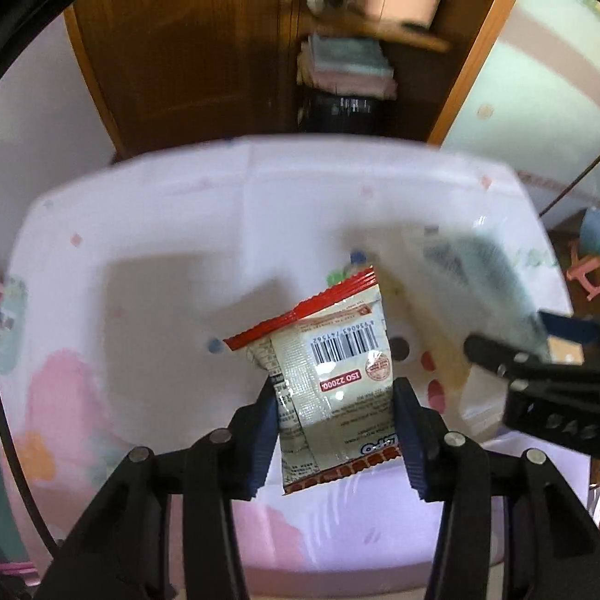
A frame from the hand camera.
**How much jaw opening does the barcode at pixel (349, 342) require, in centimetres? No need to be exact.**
1 centimetre

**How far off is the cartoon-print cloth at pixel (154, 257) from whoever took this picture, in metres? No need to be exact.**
0.20 metres

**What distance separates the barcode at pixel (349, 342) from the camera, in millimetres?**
112 millimetres

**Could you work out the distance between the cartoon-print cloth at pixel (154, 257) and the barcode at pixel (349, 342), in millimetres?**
184 millimetres

